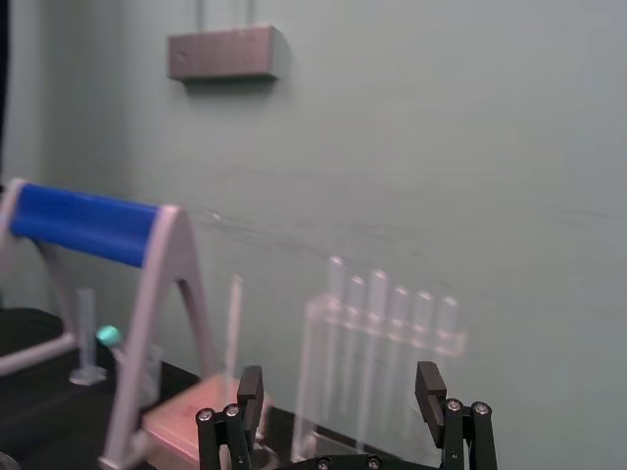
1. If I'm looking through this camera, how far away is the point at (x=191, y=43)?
It's 0.786 meters away.
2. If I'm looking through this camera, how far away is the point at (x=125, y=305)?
It's 1.032 meters away.
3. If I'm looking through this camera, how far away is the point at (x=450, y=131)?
It's 0.625 meters away.
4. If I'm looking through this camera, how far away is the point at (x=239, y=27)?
It's 0.731 meters away.
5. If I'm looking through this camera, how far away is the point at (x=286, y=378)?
It's 0.837 meters away.
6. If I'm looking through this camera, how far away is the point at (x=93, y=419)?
It's 0.475 meters away.
